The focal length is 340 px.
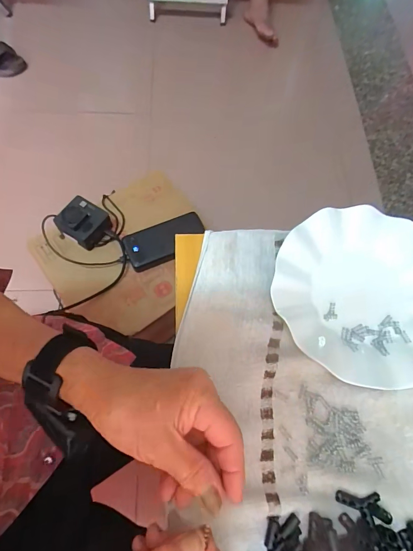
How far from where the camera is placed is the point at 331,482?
28.8 centimetres

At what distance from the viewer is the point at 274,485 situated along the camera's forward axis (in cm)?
28.7

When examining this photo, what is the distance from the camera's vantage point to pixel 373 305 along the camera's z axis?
348mm

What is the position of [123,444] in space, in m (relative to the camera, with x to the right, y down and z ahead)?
(-0.057, 0.116, 0.232)

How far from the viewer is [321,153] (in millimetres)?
1466

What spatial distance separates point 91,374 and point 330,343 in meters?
0.22

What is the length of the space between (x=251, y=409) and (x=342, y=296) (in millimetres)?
147

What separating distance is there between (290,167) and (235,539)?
1596 millimetres

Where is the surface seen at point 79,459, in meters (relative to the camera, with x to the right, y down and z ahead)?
(-0.172, 0.249, 0.460)

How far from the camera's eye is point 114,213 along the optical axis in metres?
0.69

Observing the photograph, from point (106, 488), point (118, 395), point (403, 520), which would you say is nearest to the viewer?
point (118, 395)

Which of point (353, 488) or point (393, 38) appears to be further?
point (393, 38)

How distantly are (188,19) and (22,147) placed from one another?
0.87 meters

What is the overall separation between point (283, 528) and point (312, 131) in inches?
58.77

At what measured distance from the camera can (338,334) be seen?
33.3 centimetres

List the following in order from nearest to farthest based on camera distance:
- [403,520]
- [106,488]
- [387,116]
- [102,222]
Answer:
[403,520] < [106,488] < [102,222] < [387,116]

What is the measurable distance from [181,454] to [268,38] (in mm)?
1503

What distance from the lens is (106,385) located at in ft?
0.78

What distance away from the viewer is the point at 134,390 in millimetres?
234

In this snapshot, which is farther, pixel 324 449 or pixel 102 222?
pixel 102 222

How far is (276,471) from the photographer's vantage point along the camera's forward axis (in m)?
0.29

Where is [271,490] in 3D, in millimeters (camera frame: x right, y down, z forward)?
(54, 181, 285)

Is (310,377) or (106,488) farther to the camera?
(106,488)
